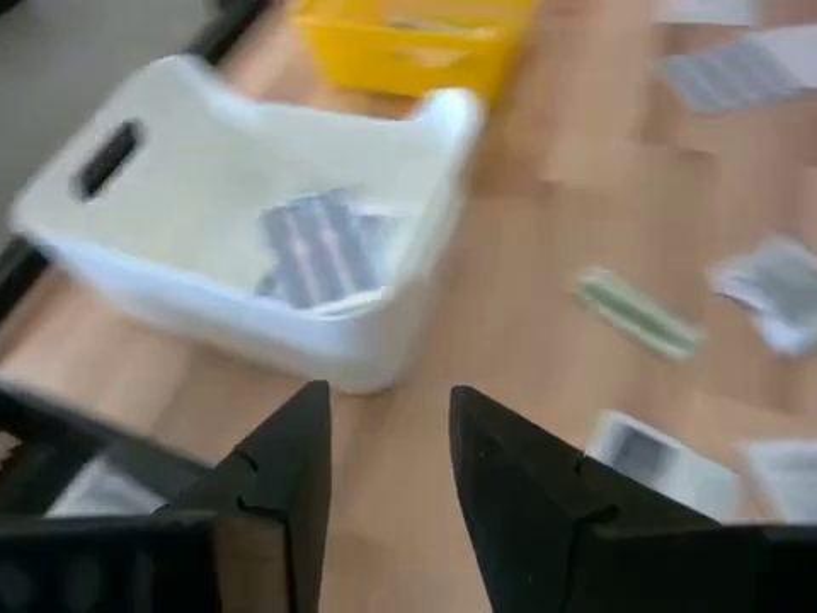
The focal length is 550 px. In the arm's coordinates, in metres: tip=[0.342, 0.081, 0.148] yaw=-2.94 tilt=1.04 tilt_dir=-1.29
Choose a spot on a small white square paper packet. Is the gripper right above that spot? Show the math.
Small white square paper packet: pixel (634, 448)
Spot straight below the gripper: (422, 580)
Gap right in the image: about 0.092 m
Gap up in the image: about 0.046 m
Image right, in the arm's axes = (cos(yaw), sin(yaw)) = (cos(-2.94), sin(-2.94)) = (-0.980, -0.200)
Image up, in the arm's axes = (-sin(yaw), cos(yaw)) = (0.200, -0.980)
Move = gap right * image right + gap up * image up = 0.092 * (-0.980, -0.200) + 0.046 * (0.200, -0.980) = (-0.081, -0.063) m
Goal = tip + move = (0.342, 0.081) + (-0.081, -0.063) = (0.261, 0.018) m
Length of the move = sqrt((-0.081)^2 + (-0.063)^2) = 0.103 m
Lined up (within 0.02 m)? 0.103 >= 0.02, so no
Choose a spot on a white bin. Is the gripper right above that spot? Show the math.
White bin: pixel (157, 240)
Spot straight below the gripper: (422, 580)
Gap right in the image: about -0.144 m
Gap up in the image: about 0.192 m
Image right, in the arm's axes = (cos(yaw), sin(yaw)) = (cos(-2.94), sin(-2.94)) = (-0.980, -0.200)
Image up, in the arm's axes = (-sin(yaw), cos(yaw)) = (0.200, -0.980)
Move = gap right * image right + gap up * image up = -0.144 * (-0.980, -0.200) + 0.192 * (0.200, -0.980) = (0.180, -0.159) m
Goal = tip + move = (0.342, 0.081) + (0.180, -0.159) = (0.522, -0.078) m
Length of the move = sqrt(0.180^2 + (-0.159)^2) = 0.240 m
Lined up (within 0.02 m)? 0.240 >= 0.02, so no
